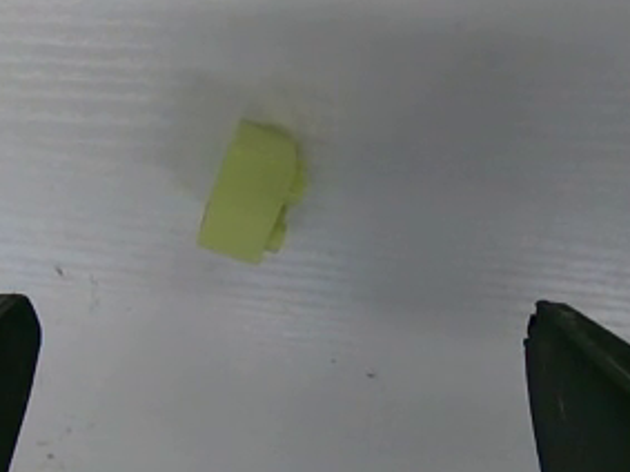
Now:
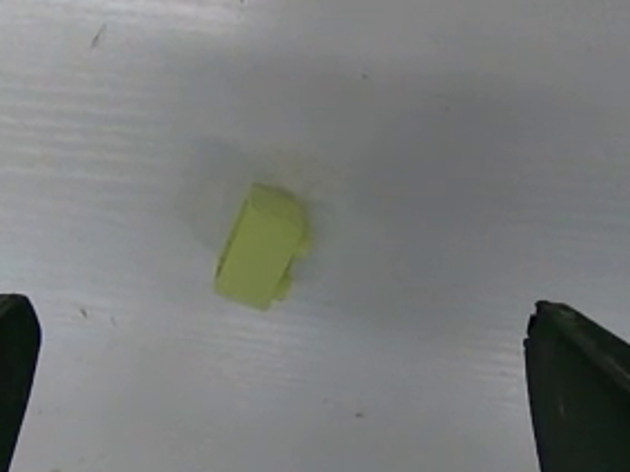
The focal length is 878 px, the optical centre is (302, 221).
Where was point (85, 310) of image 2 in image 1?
[61, 268]
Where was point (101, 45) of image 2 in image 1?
out of view
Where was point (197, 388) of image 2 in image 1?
[189, 350]
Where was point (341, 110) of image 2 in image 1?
[338, 32]
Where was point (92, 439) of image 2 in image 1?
[78, 408]
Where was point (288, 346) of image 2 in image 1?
[288, 301]
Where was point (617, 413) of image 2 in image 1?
on the gripper
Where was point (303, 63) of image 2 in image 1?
out of view
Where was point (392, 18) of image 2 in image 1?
out of view
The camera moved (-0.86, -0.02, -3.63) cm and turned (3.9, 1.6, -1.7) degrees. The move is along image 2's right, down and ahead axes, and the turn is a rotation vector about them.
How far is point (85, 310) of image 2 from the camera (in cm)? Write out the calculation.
Same point in image 1: (61, 268)
Lens distortion: small
With the camera's turn undone = (61, 268) rotated by (-3.9, -1.6, 1.7) degrees = (31, 321)
Parallax in x = 31 − 85 = -54 px
Pixels from centre = 31 − 302 = -271 px
Depth = (focal length × move right − pixels from centre × move ahead) / parallax = (878 × (-0.86) − (-271) × (-3.63)) / (-54) = (-755.08 − 983.73) / (-54) = -1738.81 / (-54) = 32.2 cm
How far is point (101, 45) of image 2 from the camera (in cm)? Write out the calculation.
Same point in image 1: out of view, so can't triangulate
Depth by eye ≈ 29.2 cm
